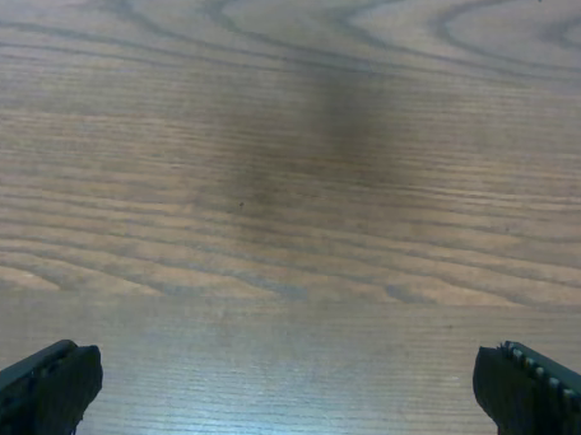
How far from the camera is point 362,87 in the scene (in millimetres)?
353

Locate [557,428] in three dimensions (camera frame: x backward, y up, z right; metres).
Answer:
(-0.067, -0.035, 0.044)

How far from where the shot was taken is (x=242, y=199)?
1.061 ft

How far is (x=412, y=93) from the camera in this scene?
13.92 inches

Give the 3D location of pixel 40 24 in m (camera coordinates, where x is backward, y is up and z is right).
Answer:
(-0.355, 0.167, -0.216)

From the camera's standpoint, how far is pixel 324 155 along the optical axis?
33.5cm

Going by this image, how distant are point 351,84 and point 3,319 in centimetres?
32.4

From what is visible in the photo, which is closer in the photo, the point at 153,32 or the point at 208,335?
the point at 208,335

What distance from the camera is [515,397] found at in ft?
0.26

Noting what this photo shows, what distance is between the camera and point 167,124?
336mm

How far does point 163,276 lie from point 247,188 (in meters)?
0.09

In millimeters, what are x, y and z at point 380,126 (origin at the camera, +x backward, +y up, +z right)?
(-344, 76, 74)

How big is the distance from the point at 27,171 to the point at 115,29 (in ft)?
0.47

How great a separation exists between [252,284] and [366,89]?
0.620ft

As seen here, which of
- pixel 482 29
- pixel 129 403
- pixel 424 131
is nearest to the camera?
pixel 129 403

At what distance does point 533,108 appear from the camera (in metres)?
0.35

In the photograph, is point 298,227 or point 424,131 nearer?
point 298,227

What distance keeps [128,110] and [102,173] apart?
0.06 meters

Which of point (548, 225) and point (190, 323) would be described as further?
point (548, 225)

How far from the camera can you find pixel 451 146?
34.3cm

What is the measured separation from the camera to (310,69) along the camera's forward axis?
0.35 m

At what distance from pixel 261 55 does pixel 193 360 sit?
0.25m

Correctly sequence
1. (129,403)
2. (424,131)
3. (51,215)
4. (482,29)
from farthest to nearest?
(482,29)
(424,131)
(51,215)
(129,403)
